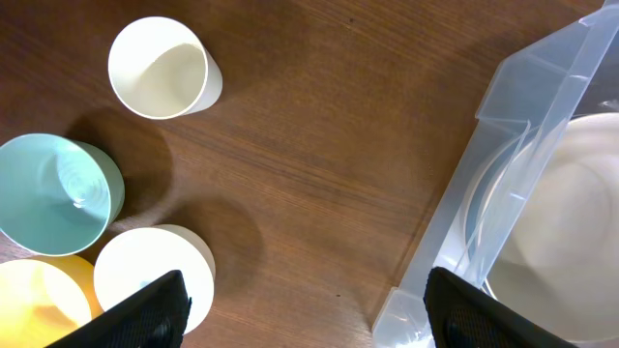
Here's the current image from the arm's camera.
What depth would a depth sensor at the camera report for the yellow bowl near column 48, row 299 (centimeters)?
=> 35.9
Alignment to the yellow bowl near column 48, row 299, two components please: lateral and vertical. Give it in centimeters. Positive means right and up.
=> [-30.2, -21.5]
